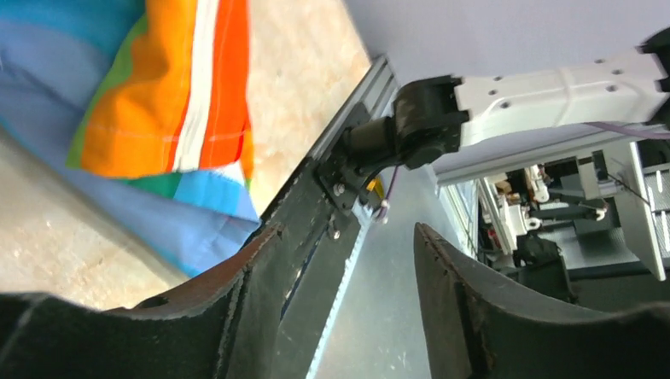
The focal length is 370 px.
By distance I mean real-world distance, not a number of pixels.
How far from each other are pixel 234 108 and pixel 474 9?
1.906ft

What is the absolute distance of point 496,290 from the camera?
0.264 ft

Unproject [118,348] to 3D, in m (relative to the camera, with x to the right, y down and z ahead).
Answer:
(-0.028, 0.020, 0.048)

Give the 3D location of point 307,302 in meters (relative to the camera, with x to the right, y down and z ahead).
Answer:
(-0.025, 0.104, 0.341)

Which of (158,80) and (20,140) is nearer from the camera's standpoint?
(158,80)

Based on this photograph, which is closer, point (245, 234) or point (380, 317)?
point (245, 234)

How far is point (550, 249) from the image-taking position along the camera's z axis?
3.755m

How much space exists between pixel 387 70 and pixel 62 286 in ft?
2.083

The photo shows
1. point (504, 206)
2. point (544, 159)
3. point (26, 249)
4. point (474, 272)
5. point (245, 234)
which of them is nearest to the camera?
point (474, 272)

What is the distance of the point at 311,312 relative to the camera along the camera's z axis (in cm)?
34.1

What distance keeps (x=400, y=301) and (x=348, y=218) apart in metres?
0.158

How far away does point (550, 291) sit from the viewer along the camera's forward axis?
11.210 feet

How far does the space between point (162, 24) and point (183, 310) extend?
0.460 feet

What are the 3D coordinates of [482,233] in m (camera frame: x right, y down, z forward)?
(0.517, 0.154, 1.269)

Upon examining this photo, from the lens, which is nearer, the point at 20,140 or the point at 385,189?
the point at 20,140

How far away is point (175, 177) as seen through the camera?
7.97 inches

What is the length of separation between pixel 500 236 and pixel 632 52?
41.93 inches

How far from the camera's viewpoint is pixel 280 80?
39.6cm

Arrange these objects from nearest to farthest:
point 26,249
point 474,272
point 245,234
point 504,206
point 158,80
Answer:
point 474,272 < point 158,80 < point 26,249 < point 245,234 < point 504,206

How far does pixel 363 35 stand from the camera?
27.77 inches

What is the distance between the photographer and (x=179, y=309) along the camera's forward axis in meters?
0.067

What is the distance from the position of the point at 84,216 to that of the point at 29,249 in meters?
0.029

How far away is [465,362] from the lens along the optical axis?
8.2 centimetres
